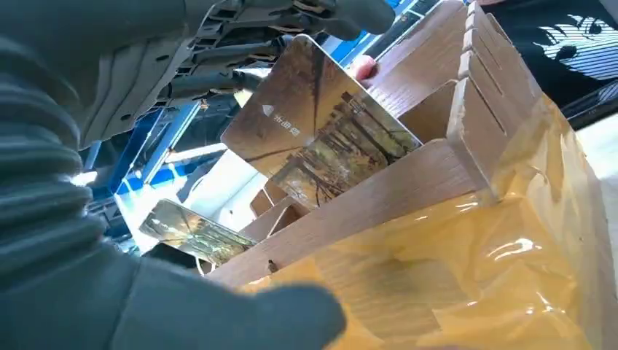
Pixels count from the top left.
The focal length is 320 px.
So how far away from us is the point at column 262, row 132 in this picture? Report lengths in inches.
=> 4.3
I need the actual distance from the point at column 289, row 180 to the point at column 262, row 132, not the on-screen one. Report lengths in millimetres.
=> 23
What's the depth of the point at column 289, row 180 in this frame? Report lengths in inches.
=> 4.8
